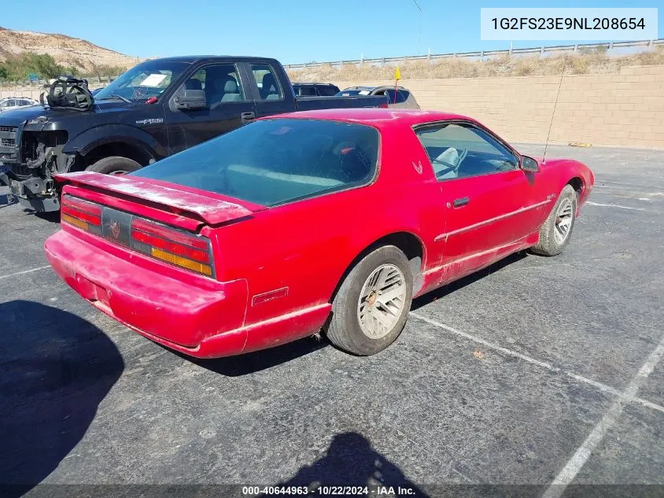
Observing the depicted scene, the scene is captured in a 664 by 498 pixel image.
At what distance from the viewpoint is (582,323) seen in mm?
3858

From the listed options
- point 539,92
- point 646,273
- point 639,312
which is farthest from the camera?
point 539,92

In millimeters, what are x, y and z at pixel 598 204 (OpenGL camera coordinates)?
(4046, 670, -8239)

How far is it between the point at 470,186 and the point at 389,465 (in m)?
2.21

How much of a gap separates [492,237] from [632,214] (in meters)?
4.51

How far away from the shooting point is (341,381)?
3.04 metres

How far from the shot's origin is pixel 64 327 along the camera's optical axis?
3.68 meters

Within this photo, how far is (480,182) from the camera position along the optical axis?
13.2 feet

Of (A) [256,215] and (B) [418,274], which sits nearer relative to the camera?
(A) [256,215]

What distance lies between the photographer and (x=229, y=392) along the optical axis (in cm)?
292

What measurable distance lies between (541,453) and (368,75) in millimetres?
39781

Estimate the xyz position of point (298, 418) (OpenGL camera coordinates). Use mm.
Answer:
(-166, -844, -2695)

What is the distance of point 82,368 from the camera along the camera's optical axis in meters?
3.14

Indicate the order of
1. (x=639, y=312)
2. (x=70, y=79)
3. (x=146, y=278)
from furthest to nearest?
(x=70, y=79), (x=639, y=312), (x=146, y=278)

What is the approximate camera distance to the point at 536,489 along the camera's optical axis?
225 cm

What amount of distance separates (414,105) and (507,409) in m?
11.6

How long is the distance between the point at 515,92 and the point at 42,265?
2184cm

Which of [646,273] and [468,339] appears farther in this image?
[646,273]

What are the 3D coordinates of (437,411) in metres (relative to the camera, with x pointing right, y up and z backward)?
(0.54, -0.83, -2.77)

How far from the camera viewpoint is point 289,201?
2848mm

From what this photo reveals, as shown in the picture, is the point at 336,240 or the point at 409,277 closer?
the point at 336,240

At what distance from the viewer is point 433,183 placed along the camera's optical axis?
3624 millimetres

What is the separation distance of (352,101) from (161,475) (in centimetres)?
654
